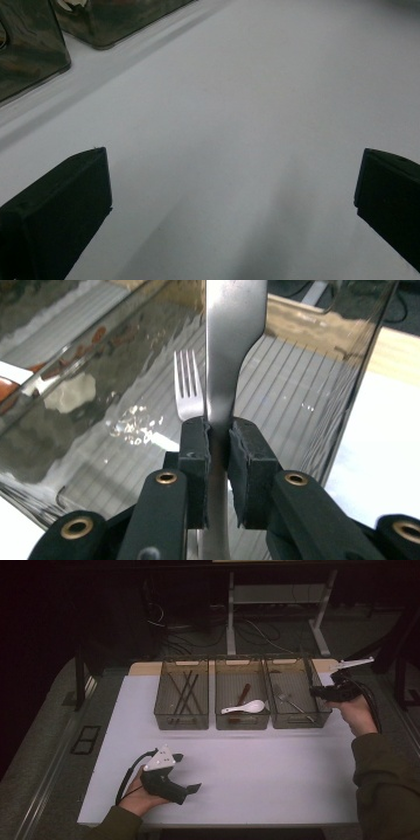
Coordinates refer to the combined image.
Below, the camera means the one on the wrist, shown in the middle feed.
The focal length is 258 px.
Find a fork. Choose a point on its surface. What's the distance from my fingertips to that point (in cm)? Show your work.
Where the fingertips would meet: at (211, 433), depth ≈ 11.2 cm
Fork: at (186, 389), depth ≈ 23.7 cm
Forward = object depth - fingertip depth = 23.7 - 11.2 = 12.5 cm
Right of the fingertips ≈ -1.4 cm
Down from the fingertips ≈ -3.3 cm
Straight-line distance = √(forward² + right² + down²) = √(12.5² + (-1.4)² + (-3.3)²) = 13.0 cm
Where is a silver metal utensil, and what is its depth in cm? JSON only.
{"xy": [232, 336], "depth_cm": 8.9}
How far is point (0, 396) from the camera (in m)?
0.232
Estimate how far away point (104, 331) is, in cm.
18.7
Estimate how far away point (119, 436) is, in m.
0.217
